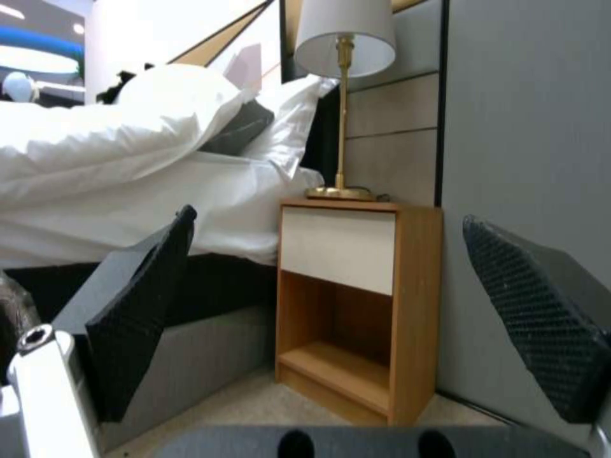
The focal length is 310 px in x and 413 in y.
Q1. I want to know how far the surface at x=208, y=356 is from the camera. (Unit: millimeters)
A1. around 849 millimeters

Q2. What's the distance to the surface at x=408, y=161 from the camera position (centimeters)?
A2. around 99.7 centimeters

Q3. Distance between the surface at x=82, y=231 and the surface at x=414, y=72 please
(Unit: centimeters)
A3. around 94.2 centimeters

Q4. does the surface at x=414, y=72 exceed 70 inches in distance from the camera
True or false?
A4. false

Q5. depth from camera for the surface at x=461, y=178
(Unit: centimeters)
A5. around 88.8 centimeters

